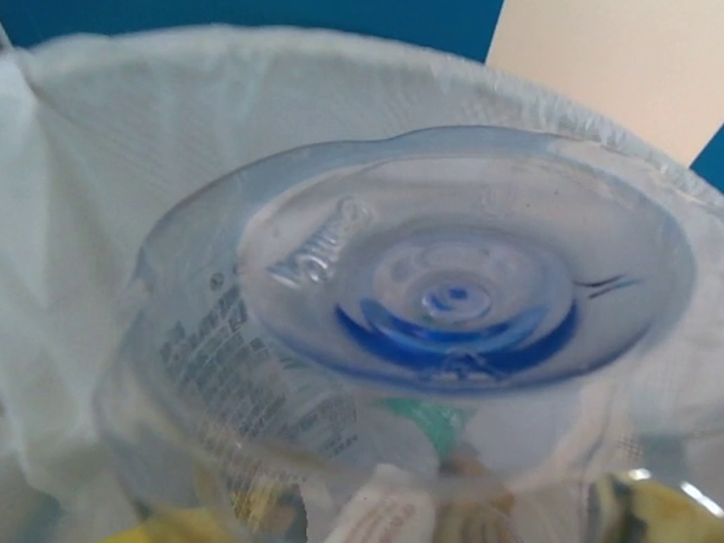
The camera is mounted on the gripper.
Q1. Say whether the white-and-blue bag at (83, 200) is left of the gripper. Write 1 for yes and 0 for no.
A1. 1

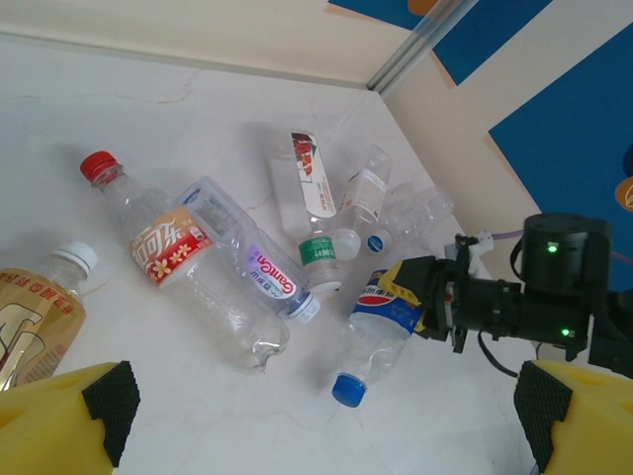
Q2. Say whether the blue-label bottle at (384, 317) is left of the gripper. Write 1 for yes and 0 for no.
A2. 0

